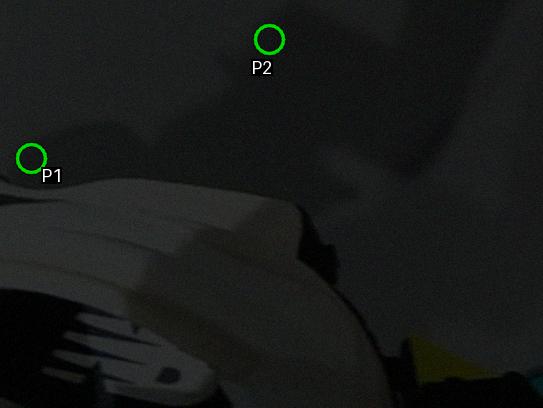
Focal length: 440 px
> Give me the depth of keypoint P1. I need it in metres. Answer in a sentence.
Seen from the camera, keypoint P1 lies at a depth of 0.395 m.
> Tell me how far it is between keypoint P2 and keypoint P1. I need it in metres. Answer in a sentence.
The Euclidean distance from keypoint P2 to keypoint P1 measures 0.267 m.
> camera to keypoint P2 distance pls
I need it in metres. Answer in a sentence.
Seen from the camera, keypoint P2 lies at a depth of 0.382 m.
